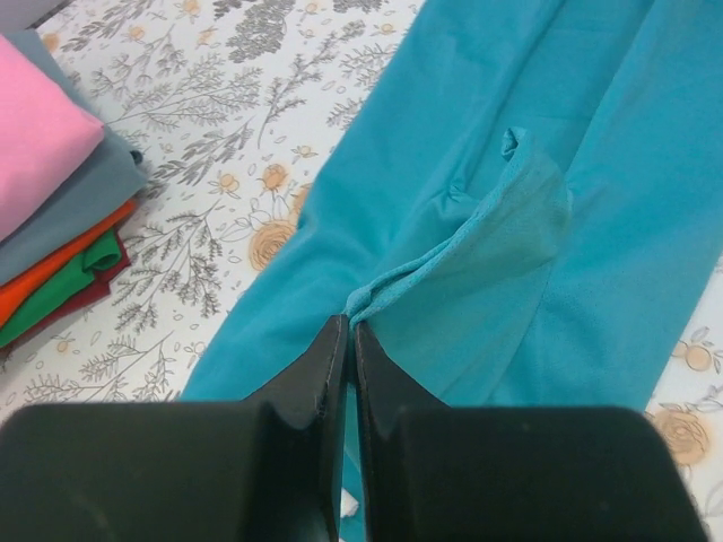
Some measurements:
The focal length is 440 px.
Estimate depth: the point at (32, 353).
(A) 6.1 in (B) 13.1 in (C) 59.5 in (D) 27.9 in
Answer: (B) 13.1 in
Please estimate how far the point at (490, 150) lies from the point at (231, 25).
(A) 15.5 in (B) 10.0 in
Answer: (B) 10.0 in
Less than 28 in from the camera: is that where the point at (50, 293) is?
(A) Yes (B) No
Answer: (A) Yes
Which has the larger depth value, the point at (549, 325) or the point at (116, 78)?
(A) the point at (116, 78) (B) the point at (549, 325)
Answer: (A) the point at (116, 78)
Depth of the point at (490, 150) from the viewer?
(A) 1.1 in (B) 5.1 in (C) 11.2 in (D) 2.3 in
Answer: (C) 11.2 in
